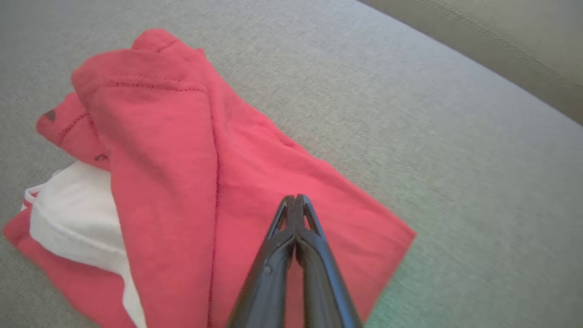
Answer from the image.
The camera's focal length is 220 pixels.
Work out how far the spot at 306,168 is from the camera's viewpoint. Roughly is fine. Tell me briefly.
Roughly 158 millimetres.
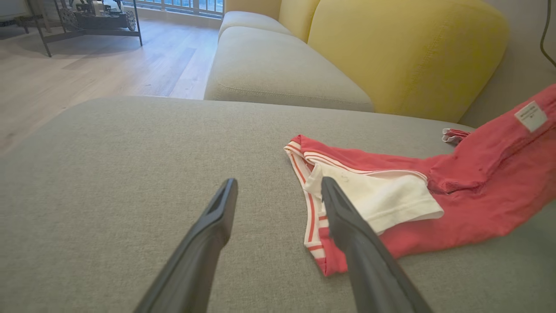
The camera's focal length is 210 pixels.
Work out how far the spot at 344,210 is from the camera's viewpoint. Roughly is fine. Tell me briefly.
Roughly 82 millimetres.
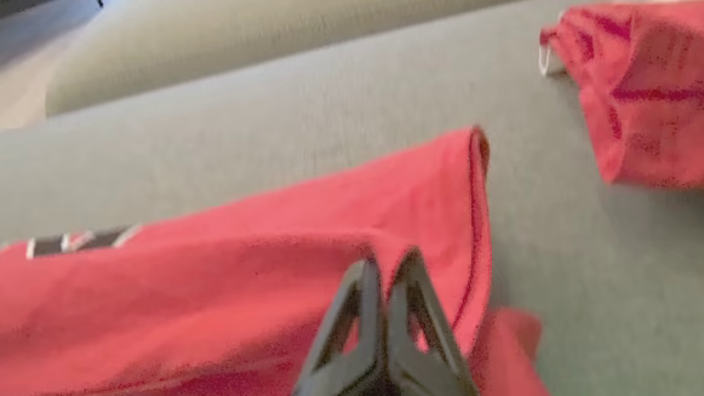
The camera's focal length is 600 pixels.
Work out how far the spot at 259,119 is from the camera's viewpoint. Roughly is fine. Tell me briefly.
Roughly 333 millimetres.
